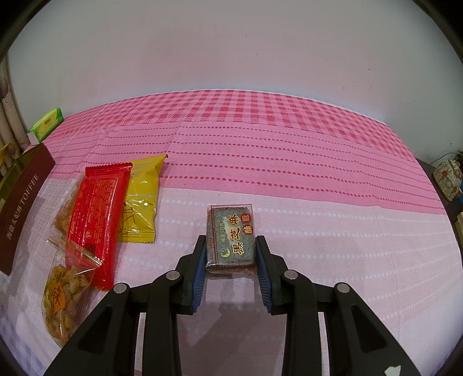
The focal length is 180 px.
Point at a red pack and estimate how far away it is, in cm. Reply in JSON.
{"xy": [95, 217], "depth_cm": 11.5}
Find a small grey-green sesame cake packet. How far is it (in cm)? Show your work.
Pixel: (230, 235)
Opposite edges: (207, 239), (254, 238)
Size in pixels = sqrt((254 - 207)^2 + (239 - 238)^2) = 47 px
Physical size ≈ 3.0 cm
Distance from the camera = focal length * physical size / size in pixels = 180 * 3.0 / 47 = 11.5 cm
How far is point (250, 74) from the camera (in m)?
0.320
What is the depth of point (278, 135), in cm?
22.4
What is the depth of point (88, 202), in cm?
12.0
